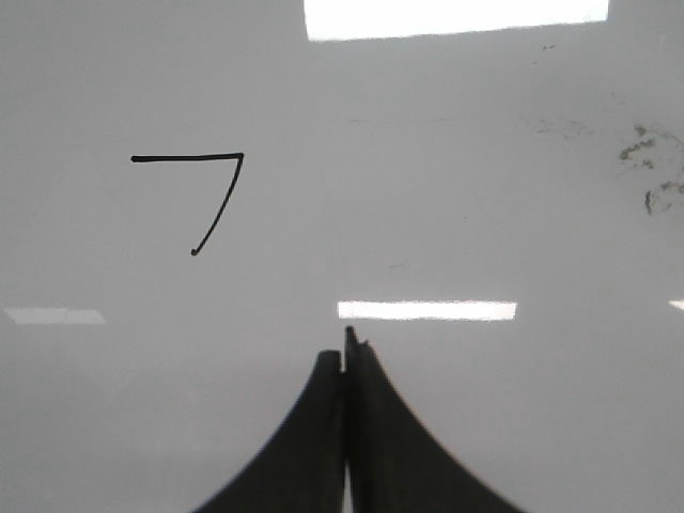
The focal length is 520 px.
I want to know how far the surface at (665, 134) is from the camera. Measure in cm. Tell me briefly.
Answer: It's 33 cm away.
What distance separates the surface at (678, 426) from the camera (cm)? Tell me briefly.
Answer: Maybe 30 cm.
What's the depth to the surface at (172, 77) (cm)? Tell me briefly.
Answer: The surface at (172, 77) sits about 37 cm away.
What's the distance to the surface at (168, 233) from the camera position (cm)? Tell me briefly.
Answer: Approximately 35 cm.
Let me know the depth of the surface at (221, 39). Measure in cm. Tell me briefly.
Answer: 37 cm or so.
